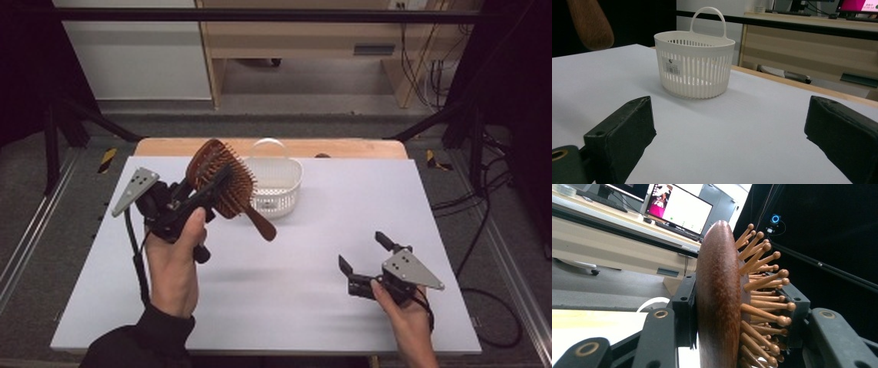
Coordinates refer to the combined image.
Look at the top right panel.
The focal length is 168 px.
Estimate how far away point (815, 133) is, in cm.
8.7
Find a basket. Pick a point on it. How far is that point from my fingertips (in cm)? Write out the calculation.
Where the fingertips would meet: pixel (727, 101), depth ≈ 11.2 cm
Basket: pixel (694, 69), depth ≈ 28.2 cm
Ahead = object depth − fingertip depth = 28.2 − 11.2 = 17.0 cm
Right of the fingertips ≈ -4.2 cm
Down from the fingertips ≈ -4.4 cm
Straight-line distance = √(ahead² + right² + down²) = √(17.0² + (-4.2)² + (-4.4)²) = 18.1 cm
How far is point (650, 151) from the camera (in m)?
0.20
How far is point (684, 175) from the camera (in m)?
0.17
